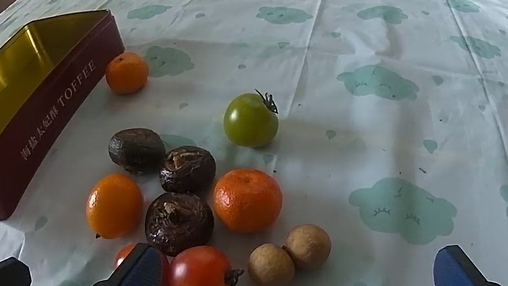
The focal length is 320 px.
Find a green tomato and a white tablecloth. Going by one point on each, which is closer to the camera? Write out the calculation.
Green tomato: pixel (251, 120), depth ~ 20.8 cm
White tablecloth: pixel (400, 58), depth ~ 30.0 cm
Comparison: 20.8 < 30.0
Closer: green tomato
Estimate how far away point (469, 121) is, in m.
0.247
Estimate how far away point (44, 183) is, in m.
0.204
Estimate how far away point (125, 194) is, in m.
0.171
